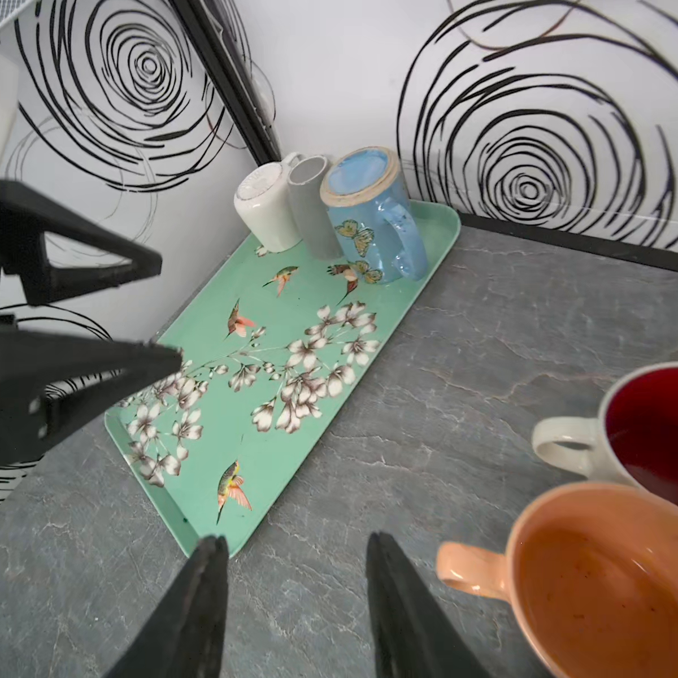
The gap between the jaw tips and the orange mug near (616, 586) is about 24.9 cm.
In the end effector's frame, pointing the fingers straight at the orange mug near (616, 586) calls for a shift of 19.3 cm right and 13.9 cm down.
